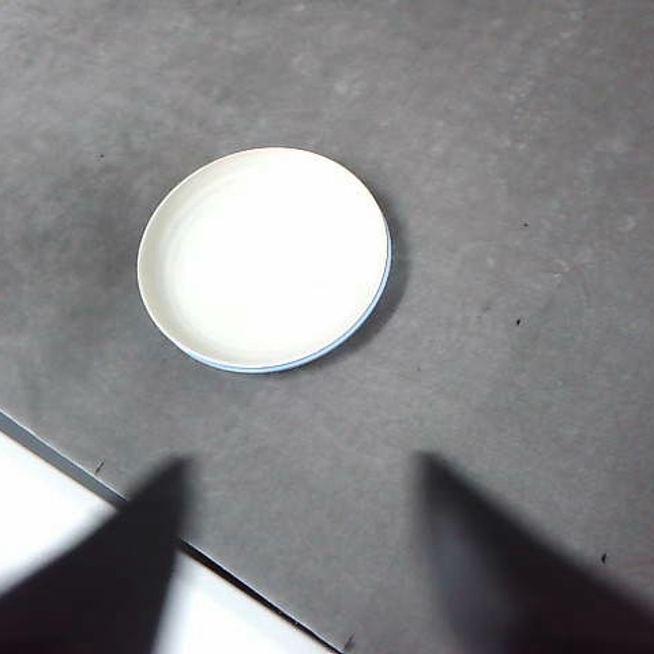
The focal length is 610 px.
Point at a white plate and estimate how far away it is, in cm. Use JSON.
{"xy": [265, 252], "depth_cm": 51.1}
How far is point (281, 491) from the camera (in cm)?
42.8
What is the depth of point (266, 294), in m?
0.492
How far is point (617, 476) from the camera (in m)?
0.389
